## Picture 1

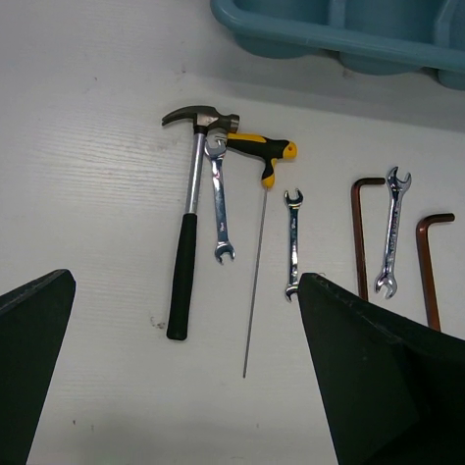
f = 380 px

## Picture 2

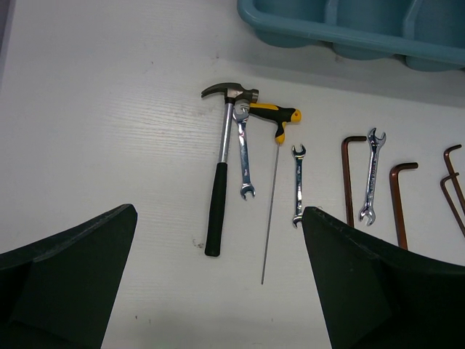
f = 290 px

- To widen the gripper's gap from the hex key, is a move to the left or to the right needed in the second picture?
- Left.
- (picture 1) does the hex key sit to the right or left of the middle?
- Right.
